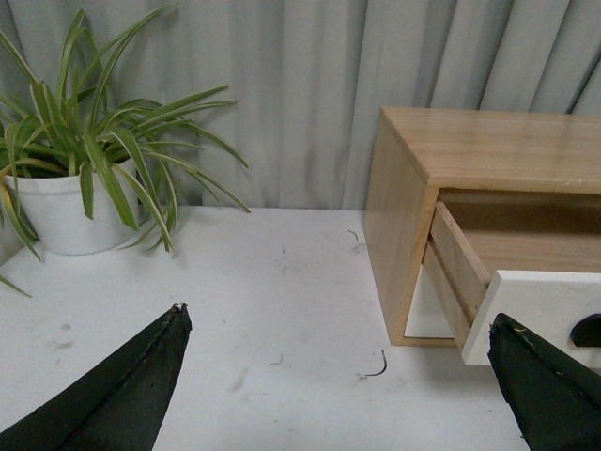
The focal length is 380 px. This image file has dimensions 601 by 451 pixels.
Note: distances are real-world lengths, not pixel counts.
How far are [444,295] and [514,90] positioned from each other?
41.3 cm

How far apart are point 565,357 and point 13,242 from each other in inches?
26.67

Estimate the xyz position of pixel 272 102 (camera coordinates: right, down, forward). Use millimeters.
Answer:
(-44, -206, 603)

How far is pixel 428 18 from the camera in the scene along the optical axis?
1.712 feet

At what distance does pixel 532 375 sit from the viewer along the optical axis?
83 millimetres

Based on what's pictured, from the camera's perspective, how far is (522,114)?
0.550m

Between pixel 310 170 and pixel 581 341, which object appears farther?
pixel 310 170

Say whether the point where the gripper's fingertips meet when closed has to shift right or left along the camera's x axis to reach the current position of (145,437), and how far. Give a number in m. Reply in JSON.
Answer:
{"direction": "left", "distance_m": 0.043}

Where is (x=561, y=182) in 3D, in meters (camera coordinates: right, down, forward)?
(0.231, -0.043, 0.329)

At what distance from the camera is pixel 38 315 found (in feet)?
1.491

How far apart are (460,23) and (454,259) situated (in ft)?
1.305

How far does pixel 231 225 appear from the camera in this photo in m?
0.657

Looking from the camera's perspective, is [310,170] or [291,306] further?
[310,170]

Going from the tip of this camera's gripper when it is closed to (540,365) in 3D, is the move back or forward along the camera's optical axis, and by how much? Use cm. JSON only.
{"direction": "back", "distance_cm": 2.1}

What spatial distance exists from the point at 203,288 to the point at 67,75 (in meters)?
0.355

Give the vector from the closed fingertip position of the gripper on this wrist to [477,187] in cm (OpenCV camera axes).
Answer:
(14.5, -5.9, 22.3)

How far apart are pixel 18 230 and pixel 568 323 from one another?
61.7 cm

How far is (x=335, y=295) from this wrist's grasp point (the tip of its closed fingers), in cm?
41.1

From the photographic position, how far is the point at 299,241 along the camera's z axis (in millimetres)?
616

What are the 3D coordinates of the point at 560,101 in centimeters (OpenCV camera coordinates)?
(40.1, -20.0, 57.2)

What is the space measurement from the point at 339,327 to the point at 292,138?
0.331 m

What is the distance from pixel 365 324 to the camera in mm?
459

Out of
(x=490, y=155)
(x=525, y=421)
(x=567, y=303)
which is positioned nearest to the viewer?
(x=525, y=421)

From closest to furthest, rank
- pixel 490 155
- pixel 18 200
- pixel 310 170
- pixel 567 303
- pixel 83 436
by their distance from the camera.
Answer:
pixel 83 436, pixel 567 303, pixel 490 155, pixel 18 200, pixel 310 170

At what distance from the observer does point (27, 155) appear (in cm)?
49.1

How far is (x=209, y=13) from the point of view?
1.718ft

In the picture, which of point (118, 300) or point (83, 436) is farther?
point (118, 300)
